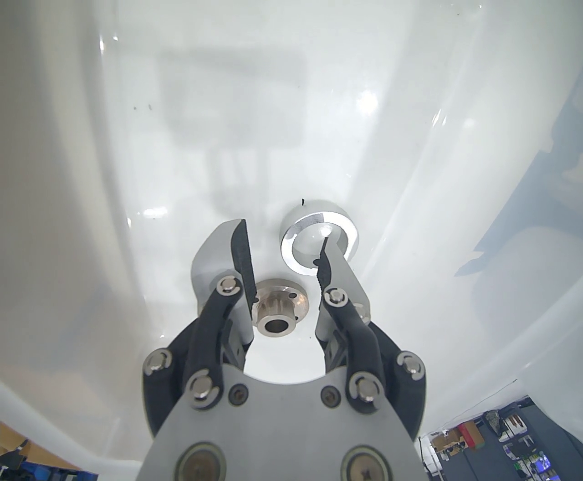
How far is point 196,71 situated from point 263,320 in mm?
152

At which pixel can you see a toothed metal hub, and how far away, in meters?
(276, 314), 0.159 meters

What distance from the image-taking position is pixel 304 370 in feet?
0.872

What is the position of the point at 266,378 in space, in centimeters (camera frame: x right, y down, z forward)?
(-2.2, 16.6, 26.5)

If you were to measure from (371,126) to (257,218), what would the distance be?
8.4 cm

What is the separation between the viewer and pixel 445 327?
25.5 centimetres

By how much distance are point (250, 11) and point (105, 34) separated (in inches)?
2.48

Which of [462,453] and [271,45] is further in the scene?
[462,453]

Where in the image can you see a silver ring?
(287, 242)

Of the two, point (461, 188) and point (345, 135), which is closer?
point (345, 135)

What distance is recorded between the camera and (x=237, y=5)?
0.273 ft

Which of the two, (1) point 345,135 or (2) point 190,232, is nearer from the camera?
(1) point 345,135

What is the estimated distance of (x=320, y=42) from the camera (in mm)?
93

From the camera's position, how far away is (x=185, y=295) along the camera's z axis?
6.77 inches

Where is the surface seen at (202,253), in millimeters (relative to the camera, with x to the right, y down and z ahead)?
(-38, 4, 102)

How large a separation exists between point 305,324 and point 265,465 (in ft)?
0.546

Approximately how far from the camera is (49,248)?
106mm

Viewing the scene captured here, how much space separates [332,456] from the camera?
4.7 cm

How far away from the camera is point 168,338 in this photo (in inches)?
7.89
